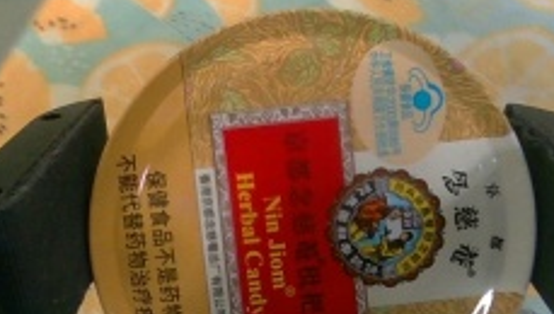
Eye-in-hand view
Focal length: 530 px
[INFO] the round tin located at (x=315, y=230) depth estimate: 7.3 cm
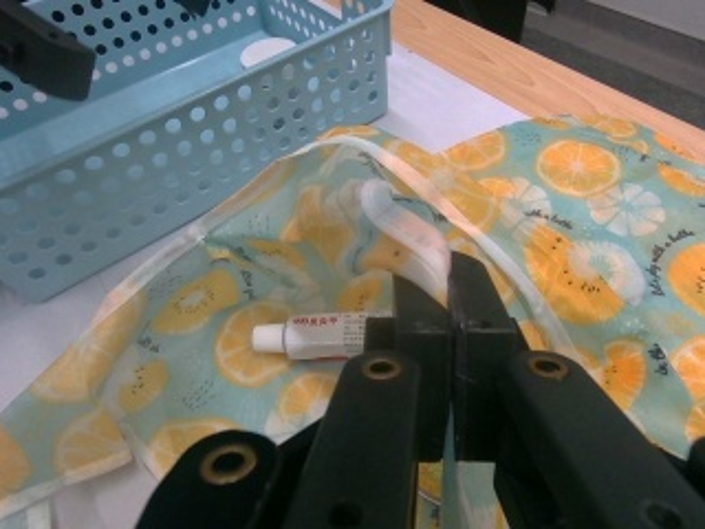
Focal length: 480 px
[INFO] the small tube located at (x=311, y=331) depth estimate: 23.1 cm
